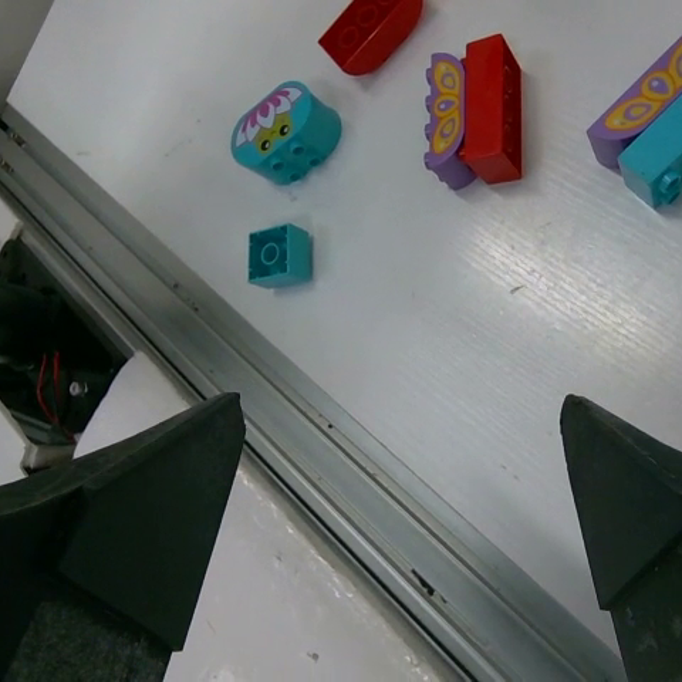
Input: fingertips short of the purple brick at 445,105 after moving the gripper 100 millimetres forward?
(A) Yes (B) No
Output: A
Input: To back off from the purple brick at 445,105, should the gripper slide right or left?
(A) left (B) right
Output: A
